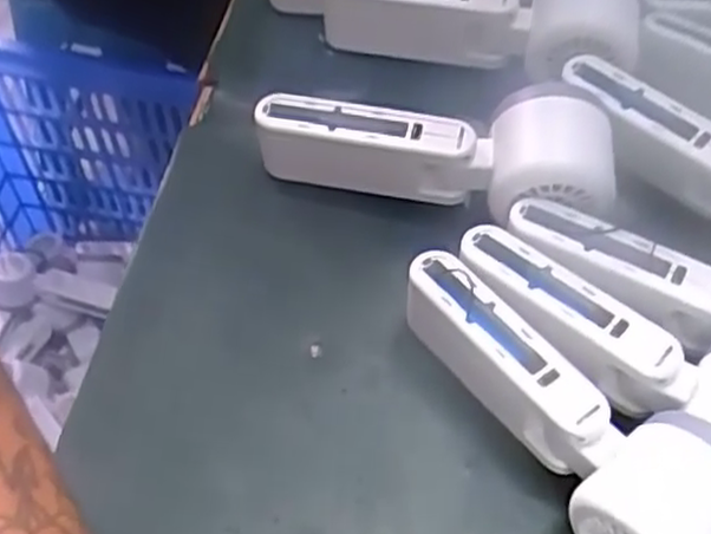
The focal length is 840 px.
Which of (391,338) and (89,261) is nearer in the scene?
(391,338)

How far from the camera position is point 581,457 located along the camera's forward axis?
0.311 meters

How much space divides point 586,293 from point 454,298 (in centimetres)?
5.4

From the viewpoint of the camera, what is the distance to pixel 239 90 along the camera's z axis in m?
0.434

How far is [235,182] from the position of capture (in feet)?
1.313

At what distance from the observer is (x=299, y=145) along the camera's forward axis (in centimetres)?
39.2

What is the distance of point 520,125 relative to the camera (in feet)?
1.242

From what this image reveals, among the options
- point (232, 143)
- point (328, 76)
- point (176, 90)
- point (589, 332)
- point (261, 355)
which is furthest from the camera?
point (176, 90)

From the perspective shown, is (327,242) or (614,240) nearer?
(614,240)

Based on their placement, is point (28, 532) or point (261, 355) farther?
point (261, 355)

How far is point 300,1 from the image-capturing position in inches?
18.45

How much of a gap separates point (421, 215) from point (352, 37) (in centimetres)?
11.1

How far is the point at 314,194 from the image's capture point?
0.416 m

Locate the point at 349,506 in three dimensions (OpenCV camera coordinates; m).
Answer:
(-0.003, 0.095, 0.333)

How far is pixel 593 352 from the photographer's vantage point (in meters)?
0.336

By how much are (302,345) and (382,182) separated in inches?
3.47

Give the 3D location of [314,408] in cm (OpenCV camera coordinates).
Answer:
(-1.7, 6.0, 35.5)

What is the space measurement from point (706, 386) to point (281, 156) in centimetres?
21.3

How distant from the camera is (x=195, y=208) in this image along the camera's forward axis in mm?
383

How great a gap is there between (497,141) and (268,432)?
166 millimetres

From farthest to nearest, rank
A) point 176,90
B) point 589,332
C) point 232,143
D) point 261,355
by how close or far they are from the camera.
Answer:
point 176,90, point 232,143, point 261,355, point 589,332

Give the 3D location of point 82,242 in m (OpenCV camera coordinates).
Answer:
(-0.349, -0.030, 1.099)

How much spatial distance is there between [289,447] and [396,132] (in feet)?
0.486
